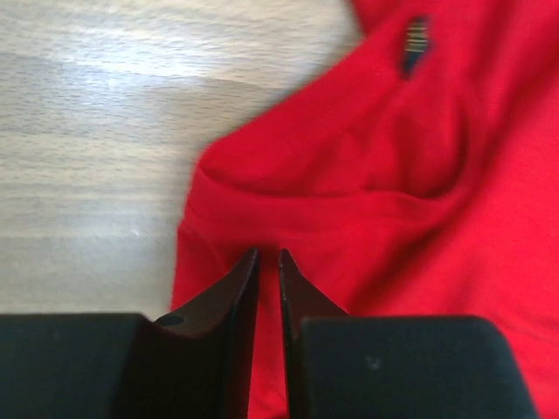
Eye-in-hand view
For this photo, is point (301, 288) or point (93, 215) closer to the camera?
Point (301, 288) is nearer.
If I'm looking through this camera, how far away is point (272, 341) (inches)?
Somewhere near 6.3 inches.
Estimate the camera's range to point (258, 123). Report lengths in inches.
Roughly 5.4 inches.
